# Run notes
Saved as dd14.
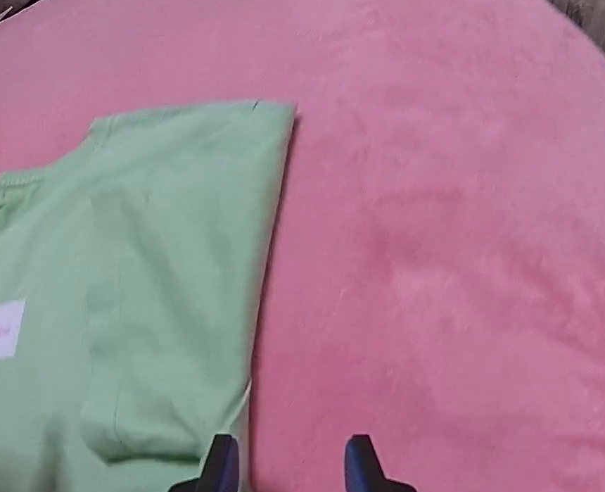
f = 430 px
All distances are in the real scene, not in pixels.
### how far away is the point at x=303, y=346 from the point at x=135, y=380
76 millimetres

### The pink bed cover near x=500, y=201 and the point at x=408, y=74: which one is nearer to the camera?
The pink bed cover near x=500, y=201

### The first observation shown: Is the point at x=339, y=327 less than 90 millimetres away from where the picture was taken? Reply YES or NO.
NO

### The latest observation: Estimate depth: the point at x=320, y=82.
287 millimetres

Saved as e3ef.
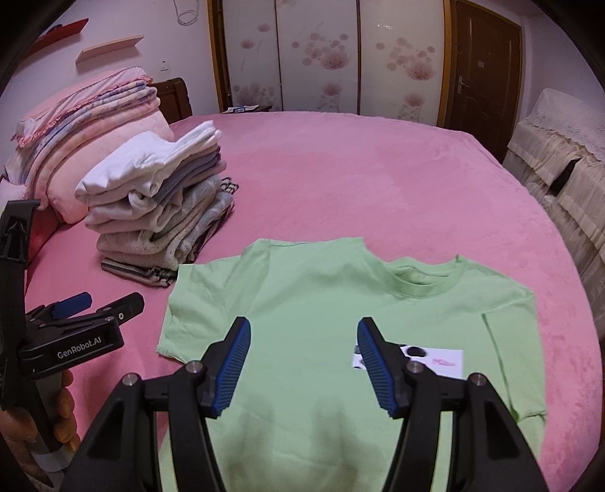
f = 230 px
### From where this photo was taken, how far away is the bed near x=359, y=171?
539 millimetres

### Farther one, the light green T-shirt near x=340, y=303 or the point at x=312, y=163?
The point at x=312, y=163

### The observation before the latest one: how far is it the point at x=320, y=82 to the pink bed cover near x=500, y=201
152 millimetres

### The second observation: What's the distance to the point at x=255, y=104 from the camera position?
1843 millimetres

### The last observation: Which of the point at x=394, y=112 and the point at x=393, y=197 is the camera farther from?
The point at x=394, y=112

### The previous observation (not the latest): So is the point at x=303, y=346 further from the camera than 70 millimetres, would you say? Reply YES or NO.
YES

